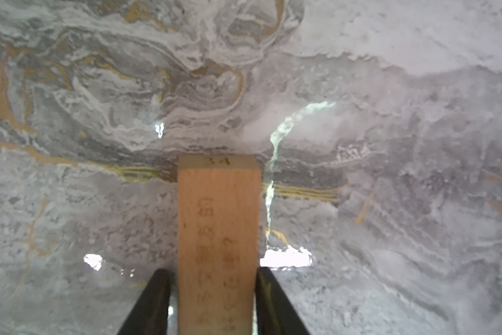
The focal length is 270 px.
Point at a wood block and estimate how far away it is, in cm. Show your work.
Pixel: (219, 181)
Edge pixels: (178, 262), (257, 263)
Apparent size = sqrt((257 - 178)^2 + (263 - 262)^2) = 79 px
True size: about 2.4 cm
Distance = focal length * true size / apparent size = 270 * 2.4 / 79 = 8.2 cm
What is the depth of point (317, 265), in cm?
10.0
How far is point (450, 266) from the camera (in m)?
0.105
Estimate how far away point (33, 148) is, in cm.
8.6
